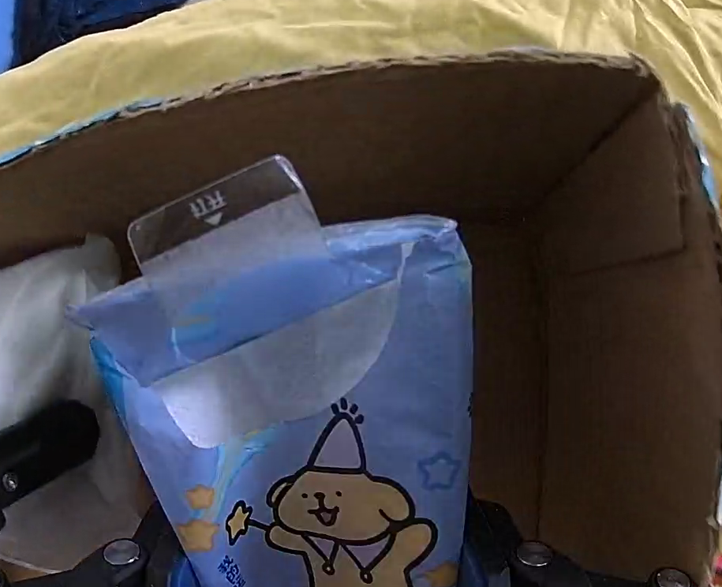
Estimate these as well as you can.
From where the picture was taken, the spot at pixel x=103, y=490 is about 11.8 centimeters away.
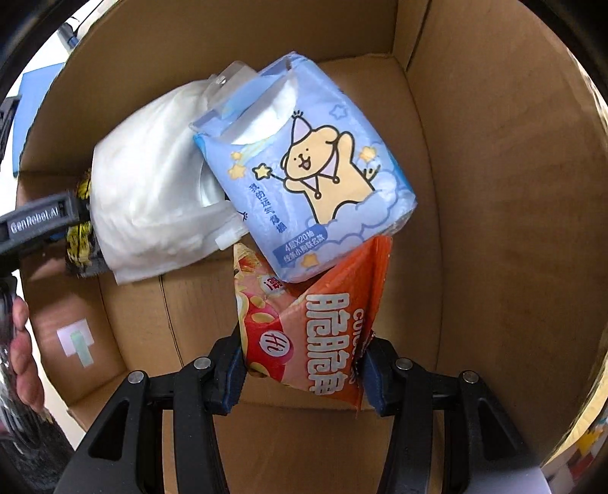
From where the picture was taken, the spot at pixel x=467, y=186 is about 7.8 centimeters away.
